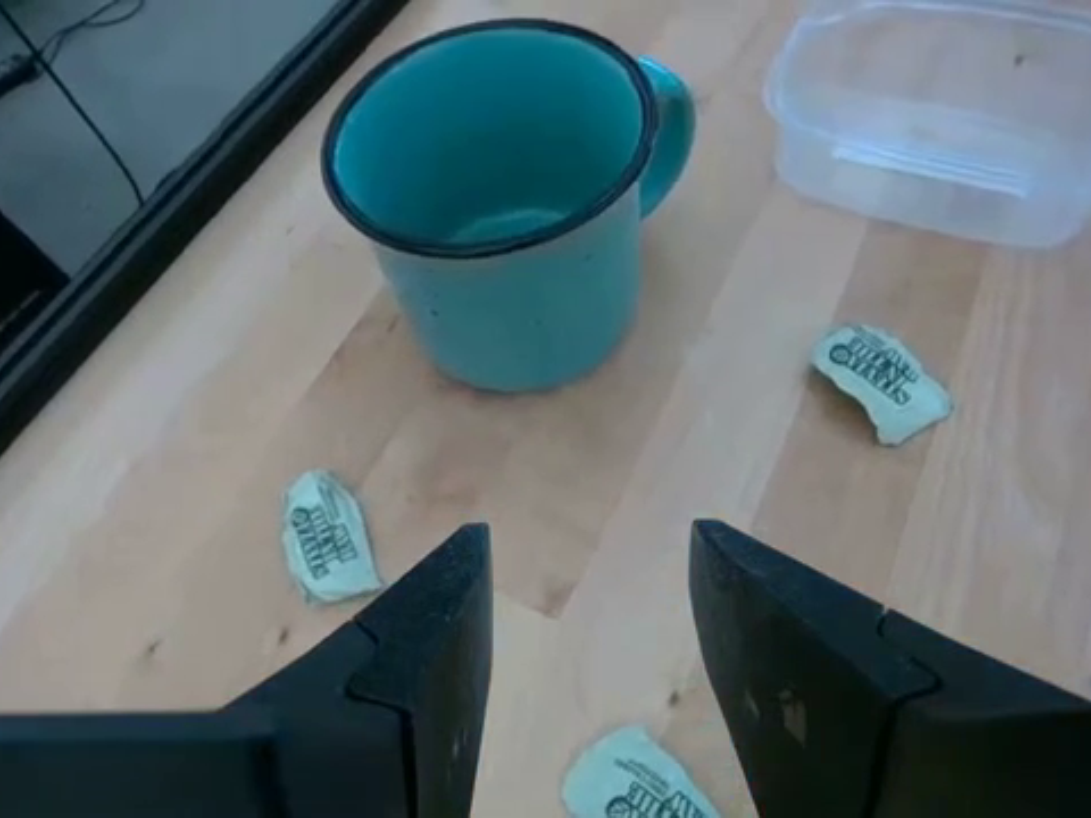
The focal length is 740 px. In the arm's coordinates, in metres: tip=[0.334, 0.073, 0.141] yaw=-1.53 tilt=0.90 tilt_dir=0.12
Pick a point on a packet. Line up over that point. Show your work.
Packet: pixel (637, 780)
Where the gripper would land: (595, 717)
Offset right in the image ≈ 0.011 m
Offset up in the image ≈ -0.018 m
Image right, in the arm's axes = (cos(yaw), sin(yaw)) = (cos(-1.53), sin(-1.53)) = (0.041, -0.999)
Image up, in the arm's axes = (-sin(yaw), cos(yaw)) = (0.999, 0.041)
Move = offset right · image right + offset up · image up = 0.011 · (0.041, -0.999) + (-0.018) · (0.999, 0.041) = (-0.018, -0.012) m
Goal = tip + move = (0.334, 0.073) + (-0.018, -0.012) = (0.316, 0.061) m
Length of the move = √((-0.018)² + (-0.012)²) = 0.022 m
Already lined up (within 0.02 m)? 0.022 ≥ 0.02, so no
